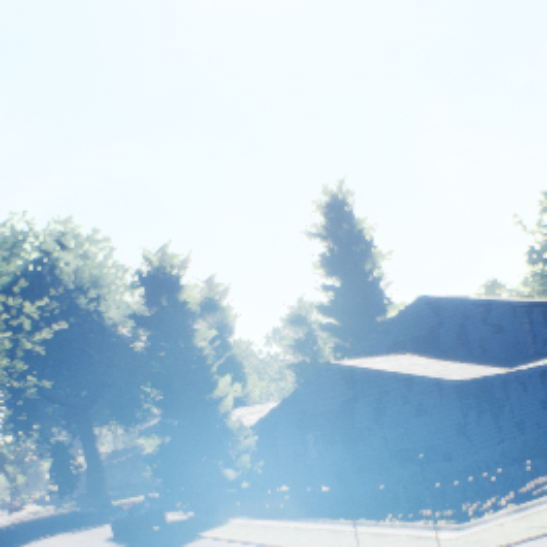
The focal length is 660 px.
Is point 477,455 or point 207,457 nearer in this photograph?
point 477,455

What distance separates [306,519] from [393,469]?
235 inches

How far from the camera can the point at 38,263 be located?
64.8 m

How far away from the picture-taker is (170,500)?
42.6 m

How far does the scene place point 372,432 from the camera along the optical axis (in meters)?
30.9

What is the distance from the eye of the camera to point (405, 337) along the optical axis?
4143 cm

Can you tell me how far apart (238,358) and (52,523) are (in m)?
23.3

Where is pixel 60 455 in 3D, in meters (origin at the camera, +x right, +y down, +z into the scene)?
(-20.74, 18.06, 62.31)

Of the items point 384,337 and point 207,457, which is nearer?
point 207,457

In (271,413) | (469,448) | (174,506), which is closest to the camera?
(469,448)

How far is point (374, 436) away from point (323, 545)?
12055 millimetres

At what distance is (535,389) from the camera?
36.3 meters

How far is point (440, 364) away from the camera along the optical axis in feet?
109

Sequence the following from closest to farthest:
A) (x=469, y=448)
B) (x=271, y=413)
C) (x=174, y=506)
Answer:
(x=469, y=448), (x=271, y=413), (x=174, y=506)

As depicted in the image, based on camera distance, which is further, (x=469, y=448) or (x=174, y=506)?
(x=174, y=506)

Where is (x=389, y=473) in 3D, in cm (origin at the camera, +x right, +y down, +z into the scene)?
(552, 967, 3020)

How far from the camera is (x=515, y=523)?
16902 mm

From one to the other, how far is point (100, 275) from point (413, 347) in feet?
125

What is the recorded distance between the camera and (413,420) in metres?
29.4

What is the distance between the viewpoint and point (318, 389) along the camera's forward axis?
1308 inches

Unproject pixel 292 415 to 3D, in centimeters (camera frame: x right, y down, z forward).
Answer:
(101, 779, 3435)

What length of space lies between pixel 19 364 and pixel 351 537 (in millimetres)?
23839

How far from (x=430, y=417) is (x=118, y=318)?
149 ft
